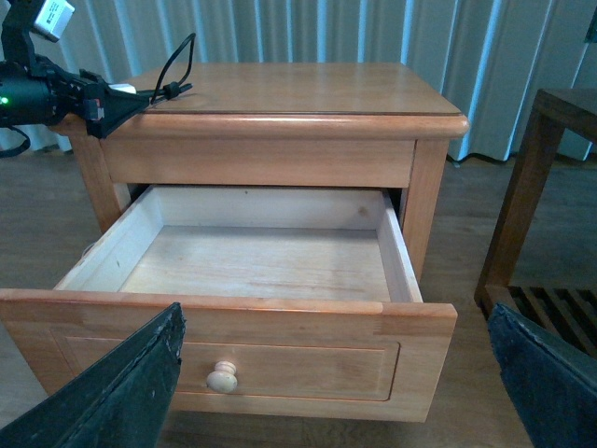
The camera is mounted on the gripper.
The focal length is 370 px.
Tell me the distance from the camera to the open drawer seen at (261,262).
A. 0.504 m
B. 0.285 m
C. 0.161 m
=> A. 0.504 m
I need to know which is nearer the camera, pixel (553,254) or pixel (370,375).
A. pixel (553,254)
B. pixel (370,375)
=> B. pixel (370,375)
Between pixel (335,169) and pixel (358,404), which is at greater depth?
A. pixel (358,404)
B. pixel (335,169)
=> B. pixel (335,169)
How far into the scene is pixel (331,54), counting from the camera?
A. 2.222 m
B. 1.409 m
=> B. 1.409 m
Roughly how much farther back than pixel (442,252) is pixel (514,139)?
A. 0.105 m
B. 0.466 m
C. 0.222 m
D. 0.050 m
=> B. 0.466 m
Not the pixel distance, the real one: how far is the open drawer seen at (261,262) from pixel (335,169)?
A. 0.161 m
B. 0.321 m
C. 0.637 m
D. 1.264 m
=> A. 0.161 m
